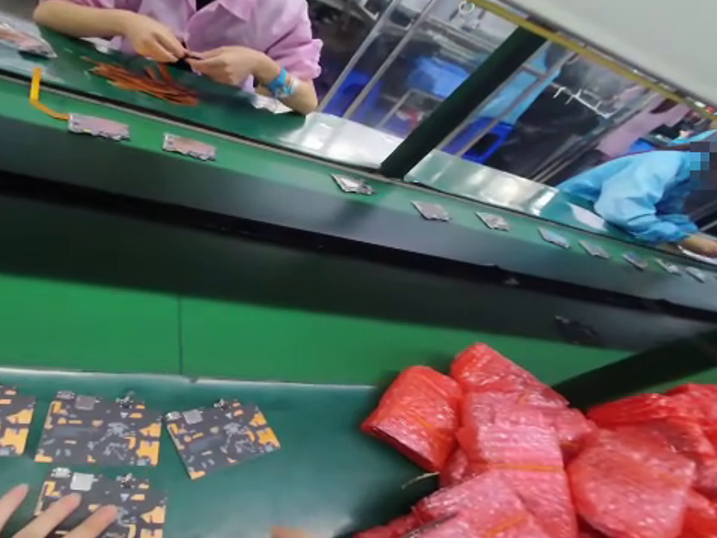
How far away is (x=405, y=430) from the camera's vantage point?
491 millimetres

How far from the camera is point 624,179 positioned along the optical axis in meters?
1.84

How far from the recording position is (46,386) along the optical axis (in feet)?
1.15

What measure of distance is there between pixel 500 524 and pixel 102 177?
0.66 metres

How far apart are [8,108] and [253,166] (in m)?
0.40

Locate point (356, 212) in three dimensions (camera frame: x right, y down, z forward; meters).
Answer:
(-0.012, -0.149, 0.990)

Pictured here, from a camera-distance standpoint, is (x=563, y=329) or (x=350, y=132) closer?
(x=563, y=329)

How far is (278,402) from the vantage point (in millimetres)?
472

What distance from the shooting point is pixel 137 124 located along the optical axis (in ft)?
2.51

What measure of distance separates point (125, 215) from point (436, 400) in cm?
46.6

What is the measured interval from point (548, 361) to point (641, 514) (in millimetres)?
356

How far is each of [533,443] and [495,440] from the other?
0.131ft

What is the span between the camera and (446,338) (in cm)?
75.4

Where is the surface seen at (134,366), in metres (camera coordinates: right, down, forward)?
(-0.212, 0.123, 0.419)

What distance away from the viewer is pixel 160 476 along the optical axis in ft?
1.16

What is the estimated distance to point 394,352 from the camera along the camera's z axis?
666 mm

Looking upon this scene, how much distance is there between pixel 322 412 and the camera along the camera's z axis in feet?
1.63

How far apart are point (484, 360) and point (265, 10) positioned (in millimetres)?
1003

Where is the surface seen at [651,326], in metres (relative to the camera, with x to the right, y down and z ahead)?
(0.611, 0.169, 1.191)
